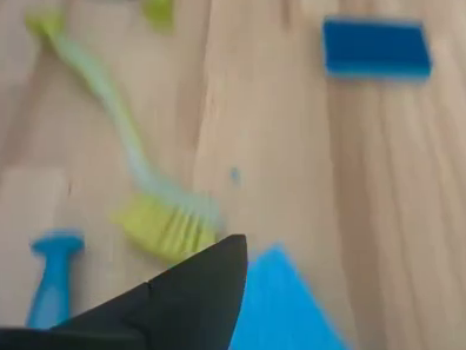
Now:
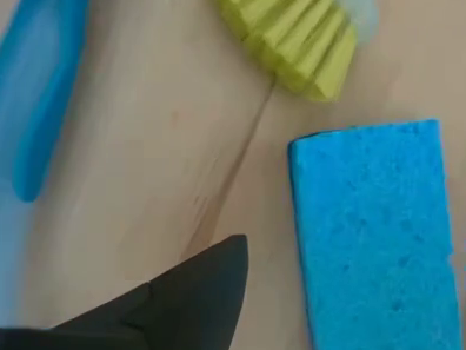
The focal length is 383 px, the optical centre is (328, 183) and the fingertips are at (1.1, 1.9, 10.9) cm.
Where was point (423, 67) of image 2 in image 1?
[265, 221]
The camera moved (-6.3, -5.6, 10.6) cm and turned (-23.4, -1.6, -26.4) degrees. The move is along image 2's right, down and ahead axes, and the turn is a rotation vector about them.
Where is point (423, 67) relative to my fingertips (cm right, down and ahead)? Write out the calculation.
In image 1: (265, 221)
Lens distortion: small
Without the rotation = (265, 221) rotated by (23.4, 1.6, 26.4) degrees = (299, 34)
Shift in x = 299 − 423 = -124 px
Pixels from centre = 299 − 328 = -29 px
Depth = (focal length × move right − pixels from centre × move ahead) ÷ shift = (383 × (-6.3) − (-29) × 10.6) ÷ (-124) = (-2412.9 − (-307.4)) ÷ (-124) = -2105.5 ÷ (-124) = 17.0 cm
Right of the camera = (x − centre x) × depth ÷ focal length = (423 − 328) × 17.0 ÷ 383 = 4.2 cm
Down from the camera = (y − centre y) × depth ÷ focal length = (67 − 183) × 17.0 ÷ 383 = -5.1 cm
Offset = (right, down, depth) − fingertips = (4.2, -5.1, 17.0) − (1.1, 1.9, 10.9) = (3.1, -7.0, 6.1) cm
Is that point where the fingertips would close? no
